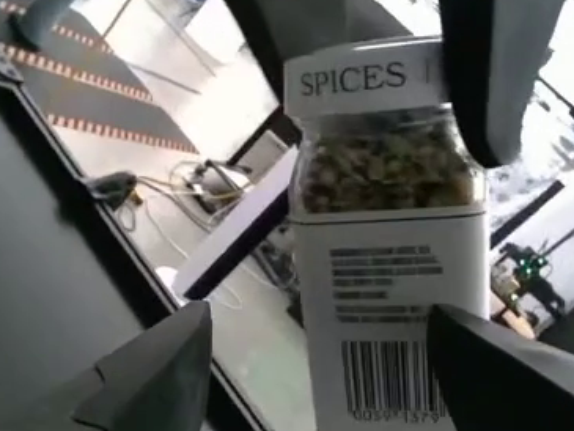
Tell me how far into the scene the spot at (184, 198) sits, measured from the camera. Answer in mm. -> 2880 millimetres
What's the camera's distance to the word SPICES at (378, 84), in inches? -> 4.0 inches
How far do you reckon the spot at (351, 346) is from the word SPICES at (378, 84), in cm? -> 5.7 centimetres
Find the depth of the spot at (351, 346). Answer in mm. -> 113 millimetres
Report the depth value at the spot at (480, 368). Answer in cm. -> 8.5 centimetres
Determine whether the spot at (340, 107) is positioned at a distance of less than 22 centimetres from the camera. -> yes
